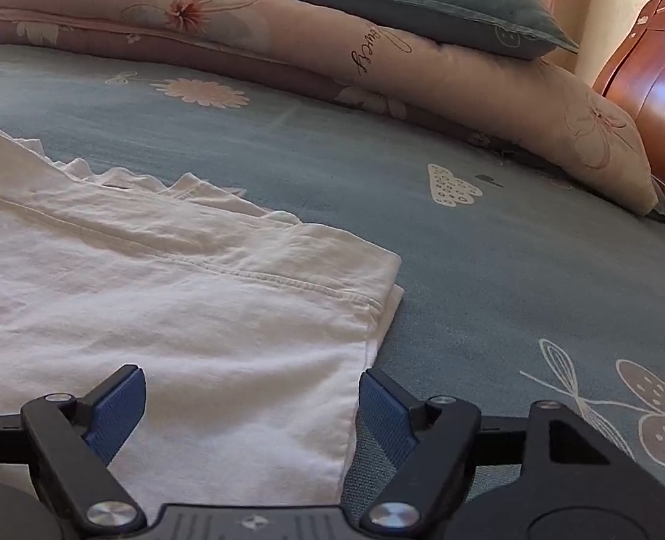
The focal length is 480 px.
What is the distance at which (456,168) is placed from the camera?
0.623 m

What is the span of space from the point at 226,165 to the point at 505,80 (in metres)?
0.556

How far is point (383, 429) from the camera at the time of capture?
117 mm

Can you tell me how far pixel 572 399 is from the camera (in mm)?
270

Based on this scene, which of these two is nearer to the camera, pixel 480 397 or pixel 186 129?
pixel 480 397

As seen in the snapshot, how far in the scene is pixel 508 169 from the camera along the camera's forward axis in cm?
72.1

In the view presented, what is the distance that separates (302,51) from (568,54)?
185.5 cm

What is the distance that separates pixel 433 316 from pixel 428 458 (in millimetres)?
238

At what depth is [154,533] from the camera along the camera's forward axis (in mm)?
51

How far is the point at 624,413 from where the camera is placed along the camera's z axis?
0.269 m

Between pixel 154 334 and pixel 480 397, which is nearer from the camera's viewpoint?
pixel 154 334

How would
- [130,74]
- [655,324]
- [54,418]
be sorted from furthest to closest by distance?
[130,74], [655,324], [54,418]

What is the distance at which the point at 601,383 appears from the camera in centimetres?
29.4

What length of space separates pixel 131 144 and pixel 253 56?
435mm

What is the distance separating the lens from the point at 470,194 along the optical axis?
21.20 inches

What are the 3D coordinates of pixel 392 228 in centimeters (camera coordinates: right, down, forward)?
(5.1, -3.4, 40.2)

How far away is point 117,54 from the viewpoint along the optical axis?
82.3 centimetres

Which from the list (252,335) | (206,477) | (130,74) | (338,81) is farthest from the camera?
(338,81)

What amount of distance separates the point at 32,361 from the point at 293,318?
133mm

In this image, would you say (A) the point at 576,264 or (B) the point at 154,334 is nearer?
(B) the point at 154,334

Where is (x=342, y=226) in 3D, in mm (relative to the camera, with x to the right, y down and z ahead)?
(8, -34, 381)

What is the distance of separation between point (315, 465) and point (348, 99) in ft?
2.411

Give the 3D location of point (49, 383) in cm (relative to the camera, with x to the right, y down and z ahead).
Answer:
(-11.0, 4.6, 16.1)
